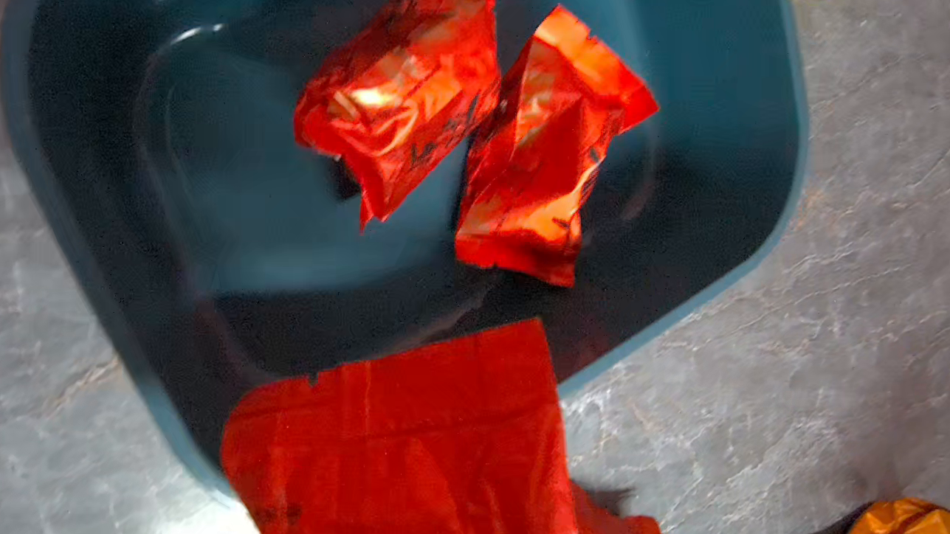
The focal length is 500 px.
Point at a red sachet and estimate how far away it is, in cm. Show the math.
Position in the image: (404, 88)
Endpoints: (366, 28), (469, 131)
Apparent size = √((469 − 366)² + (131 − 28)²) = 146 px
Physical size ≈ 4.8 cm
Depth = focal length × physical size / apparent size = 500 × 4.8 / 146 = 16.4 cm
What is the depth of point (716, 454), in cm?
28.7
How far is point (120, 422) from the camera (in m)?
0.181
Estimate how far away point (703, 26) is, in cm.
20.6
